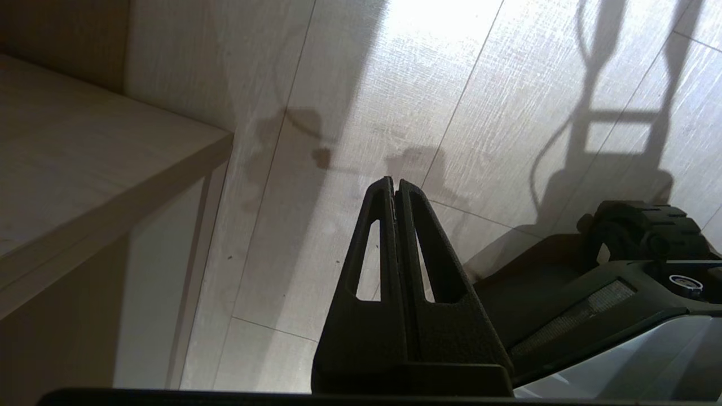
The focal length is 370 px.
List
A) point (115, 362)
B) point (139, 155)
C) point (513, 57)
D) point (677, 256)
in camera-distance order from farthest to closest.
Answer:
point (115, 362) > point (513, 57) > point (677, 256) > point (139, 155)

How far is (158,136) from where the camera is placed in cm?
33.8

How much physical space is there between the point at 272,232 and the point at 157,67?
0.770 feet

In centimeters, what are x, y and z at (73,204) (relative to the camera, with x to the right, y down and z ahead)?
(-16.3, -0.1, 20.7)

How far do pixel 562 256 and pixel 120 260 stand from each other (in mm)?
560

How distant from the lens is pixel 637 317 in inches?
10.41

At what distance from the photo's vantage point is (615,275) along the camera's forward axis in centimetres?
30.5

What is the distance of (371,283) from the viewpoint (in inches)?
21.79

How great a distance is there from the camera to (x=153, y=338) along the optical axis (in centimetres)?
49.3

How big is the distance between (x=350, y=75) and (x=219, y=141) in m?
0.161

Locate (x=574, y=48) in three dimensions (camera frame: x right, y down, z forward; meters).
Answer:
(0.235, -0.174, 0.401)

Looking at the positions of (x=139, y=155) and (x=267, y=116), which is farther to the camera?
(x=267, y=116)

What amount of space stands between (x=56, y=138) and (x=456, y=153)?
0.385m

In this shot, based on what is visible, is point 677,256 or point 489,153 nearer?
point 677,256

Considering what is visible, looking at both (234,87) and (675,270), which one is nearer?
(675,270)

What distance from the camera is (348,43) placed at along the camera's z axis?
0.403m

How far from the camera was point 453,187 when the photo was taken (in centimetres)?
46.6

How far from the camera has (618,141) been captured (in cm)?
44.0

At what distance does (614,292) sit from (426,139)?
0.809 ft

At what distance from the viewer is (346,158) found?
1.483ft

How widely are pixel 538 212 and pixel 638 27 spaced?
8.96 inches

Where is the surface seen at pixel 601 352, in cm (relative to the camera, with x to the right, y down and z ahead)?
(17.9, 10.9, 27.1)

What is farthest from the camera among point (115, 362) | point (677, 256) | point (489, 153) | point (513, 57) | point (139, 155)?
point (115, 362)
